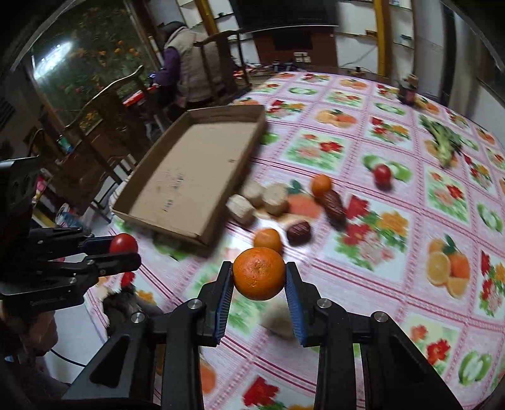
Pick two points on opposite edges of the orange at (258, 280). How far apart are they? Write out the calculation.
Real span ≈ 3.2 cm
Edge pixels: (257, 247), (260, 300)
Apparent span = sqrt((260 - 257)^2 + (300 - 247)^2) = 53 px
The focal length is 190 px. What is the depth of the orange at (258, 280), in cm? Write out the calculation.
Distance from the camera = focal length * real span / apparent span = 190 * 3.2 / 53 = 11.5 cm
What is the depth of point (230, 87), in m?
1.21
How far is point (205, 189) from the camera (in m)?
0.30
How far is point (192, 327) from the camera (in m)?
0.06
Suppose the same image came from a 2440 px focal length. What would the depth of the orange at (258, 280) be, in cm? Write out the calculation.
Distance from the camera = focal length * real span / apparent span = 2440 * 3.2 / 53 = 147.3 cm
